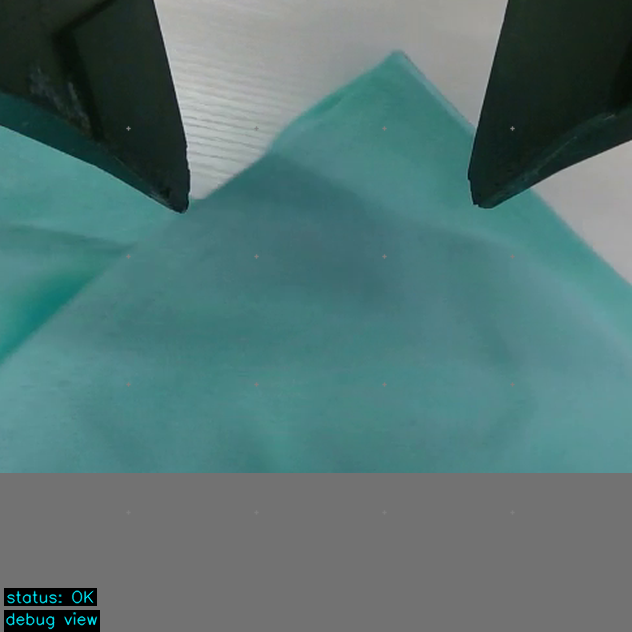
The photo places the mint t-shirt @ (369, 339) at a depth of 17 cm.
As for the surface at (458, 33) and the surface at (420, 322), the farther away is the surface at (458, 33).
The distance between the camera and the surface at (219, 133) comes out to 19 cm.
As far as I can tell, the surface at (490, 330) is 18 cm from the camera.
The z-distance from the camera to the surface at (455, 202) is 19 cm.
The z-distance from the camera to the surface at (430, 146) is 20 cm.
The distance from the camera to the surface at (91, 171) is 18 cm.
